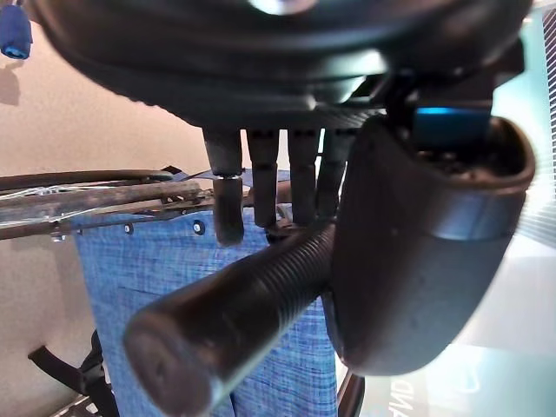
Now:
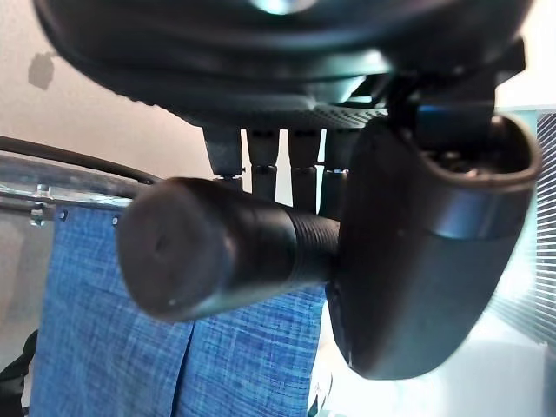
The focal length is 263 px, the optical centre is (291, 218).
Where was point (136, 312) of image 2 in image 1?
hidden
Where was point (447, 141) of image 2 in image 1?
on the gripper
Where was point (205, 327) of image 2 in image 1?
hidden
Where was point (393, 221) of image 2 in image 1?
on the gripper
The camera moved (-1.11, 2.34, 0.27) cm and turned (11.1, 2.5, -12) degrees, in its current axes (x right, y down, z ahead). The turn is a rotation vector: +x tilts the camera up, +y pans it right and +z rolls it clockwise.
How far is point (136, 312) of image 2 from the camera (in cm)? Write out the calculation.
In image 1: hidden, so can't triangulate
Depth ≈ 24.1 cm
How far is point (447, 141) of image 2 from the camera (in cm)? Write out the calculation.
In image 1: it moves with the camera, so can't triangulate
Depth ≈ 5.1 cm
